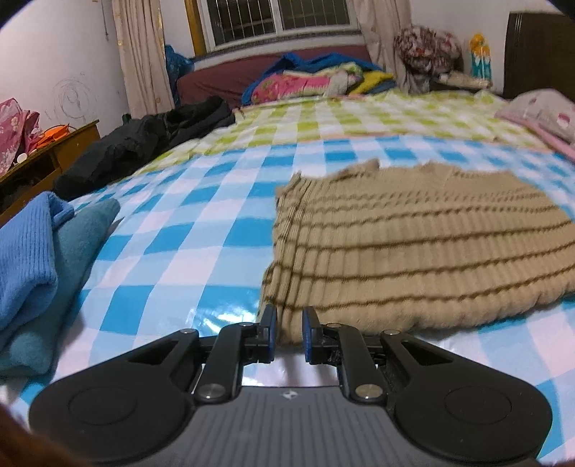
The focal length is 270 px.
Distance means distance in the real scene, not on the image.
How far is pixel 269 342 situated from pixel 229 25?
2733 millimetres

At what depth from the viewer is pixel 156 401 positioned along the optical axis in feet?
0.17

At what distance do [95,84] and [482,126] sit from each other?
2490mm

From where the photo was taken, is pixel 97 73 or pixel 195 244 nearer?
pixel 195 244

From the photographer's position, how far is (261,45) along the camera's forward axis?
172.2 cm

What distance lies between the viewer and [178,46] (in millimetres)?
1691

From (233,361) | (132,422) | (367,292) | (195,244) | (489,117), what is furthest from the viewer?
(489,117)

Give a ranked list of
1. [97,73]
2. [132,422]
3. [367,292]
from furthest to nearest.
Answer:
[97,73] > [367,292] > [132,422]

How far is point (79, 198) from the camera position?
620mm

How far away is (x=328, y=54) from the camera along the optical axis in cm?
159.3

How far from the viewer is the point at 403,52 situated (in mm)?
1410

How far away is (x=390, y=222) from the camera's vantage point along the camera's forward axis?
0.21 meters

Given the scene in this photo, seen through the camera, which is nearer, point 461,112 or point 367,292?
point 367,292

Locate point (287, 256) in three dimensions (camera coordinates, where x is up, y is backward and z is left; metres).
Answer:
(-0.005, -0.203, 0.002)

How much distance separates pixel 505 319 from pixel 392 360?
0.525 ft

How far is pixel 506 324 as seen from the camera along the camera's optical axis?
6.06 inches

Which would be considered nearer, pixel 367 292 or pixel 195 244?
pixel 367 292

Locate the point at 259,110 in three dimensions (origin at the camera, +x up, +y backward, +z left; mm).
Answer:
(576, -998, 126)

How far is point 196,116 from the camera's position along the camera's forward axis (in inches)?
31.39

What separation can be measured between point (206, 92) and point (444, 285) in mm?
2269

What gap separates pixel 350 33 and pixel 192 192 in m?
2.12

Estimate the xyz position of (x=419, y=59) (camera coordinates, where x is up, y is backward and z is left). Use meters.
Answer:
(1.332, -1.355, -0.908)

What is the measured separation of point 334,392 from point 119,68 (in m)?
2.76
